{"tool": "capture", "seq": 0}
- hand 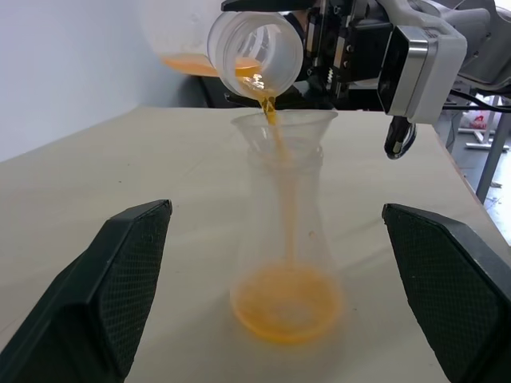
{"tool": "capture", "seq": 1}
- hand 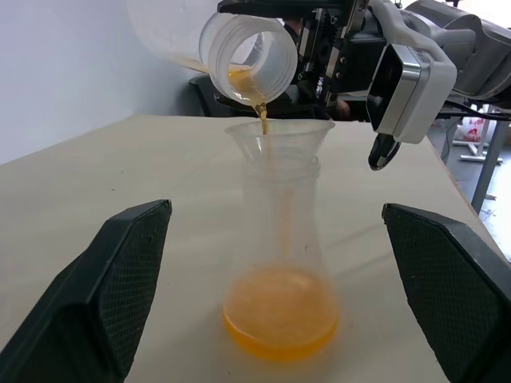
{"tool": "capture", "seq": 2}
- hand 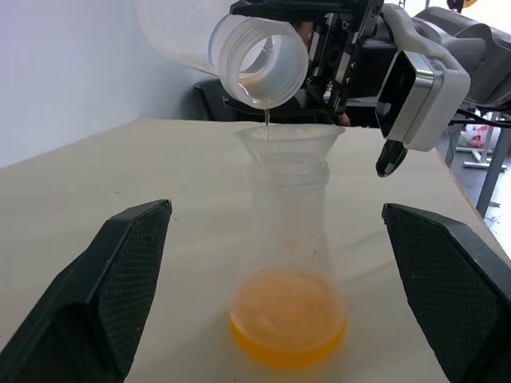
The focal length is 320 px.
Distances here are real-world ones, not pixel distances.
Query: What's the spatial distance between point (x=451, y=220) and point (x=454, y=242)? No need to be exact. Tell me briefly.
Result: About 10 mm apart.
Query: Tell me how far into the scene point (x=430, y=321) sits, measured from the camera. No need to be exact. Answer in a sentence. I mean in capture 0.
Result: Its depth is about 76 mm.
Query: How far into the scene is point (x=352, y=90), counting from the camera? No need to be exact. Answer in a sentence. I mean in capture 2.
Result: It's about 203 mm away.
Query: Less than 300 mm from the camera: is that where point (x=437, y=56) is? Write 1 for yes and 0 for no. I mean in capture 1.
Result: 1
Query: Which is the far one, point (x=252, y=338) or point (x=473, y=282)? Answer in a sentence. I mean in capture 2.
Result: That would be point (x=252, y=338).
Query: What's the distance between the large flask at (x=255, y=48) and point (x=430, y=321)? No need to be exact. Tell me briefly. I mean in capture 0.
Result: Around 182 mm, point to point.
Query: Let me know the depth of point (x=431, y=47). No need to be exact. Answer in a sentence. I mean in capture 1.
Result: That's 159 mm.
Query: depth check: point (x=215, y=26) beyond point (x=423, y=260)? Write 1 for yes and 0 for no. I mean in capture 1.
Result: 1
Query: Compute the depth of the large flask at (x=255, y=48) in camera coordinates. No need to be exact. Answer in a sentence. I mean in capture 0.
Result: It's 202 mm away.
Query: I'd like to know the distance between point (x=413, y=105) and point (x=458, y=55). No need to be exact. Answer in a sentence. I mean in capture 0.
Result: The distance is about 29 mm.
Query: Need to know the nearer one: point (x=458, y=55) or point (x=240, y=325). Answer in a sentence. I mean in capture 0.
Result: I'd say point (x=458, y=55).
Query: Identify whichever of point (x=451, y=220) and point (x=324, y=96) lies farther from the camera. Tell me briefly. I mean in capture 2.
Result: point (x=324, y=96)
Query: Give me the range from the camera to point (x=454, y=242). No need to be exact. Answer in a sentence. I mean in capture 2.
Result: I'd estimate 69 mm.
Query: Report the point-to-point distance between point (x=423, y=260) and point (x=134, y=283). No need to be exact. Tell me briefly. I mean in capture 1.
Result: Straight line: 71 mm.
